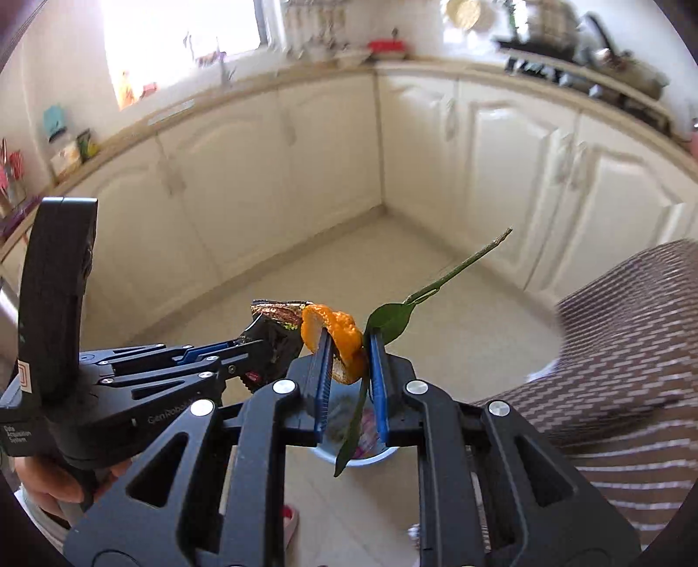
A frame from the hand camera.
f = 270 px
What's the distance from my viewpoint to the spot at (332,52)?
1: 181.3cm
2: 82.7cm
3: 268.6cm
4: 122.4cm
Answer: 4
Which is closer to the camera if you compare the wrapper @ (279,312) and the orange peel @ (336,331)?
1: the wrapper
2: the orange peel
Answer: 2
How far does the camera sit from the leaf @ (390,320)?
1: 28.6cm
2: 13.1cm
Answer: 2
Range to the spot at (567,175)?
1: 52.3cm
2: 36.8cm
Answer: 1
